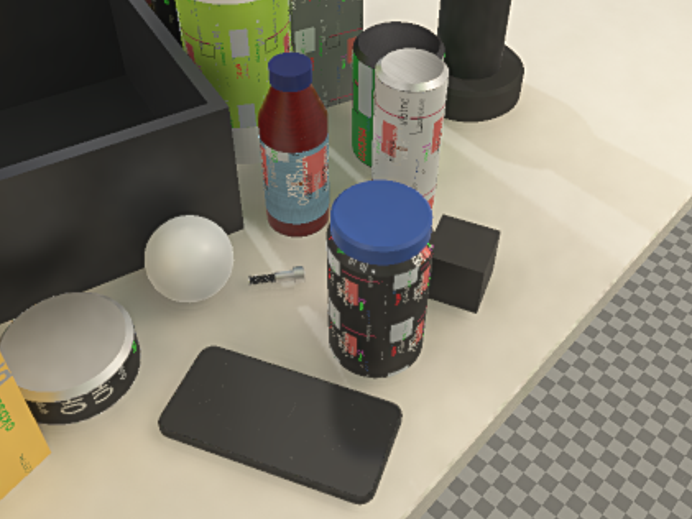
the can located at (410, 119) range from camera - 54.6 centimetres
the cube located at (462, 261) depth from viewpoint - 53.7 centimetres
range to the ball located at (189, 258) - 52.7 centimetres
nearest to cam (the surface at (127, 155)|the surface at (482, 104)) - the surface at (127, 155)
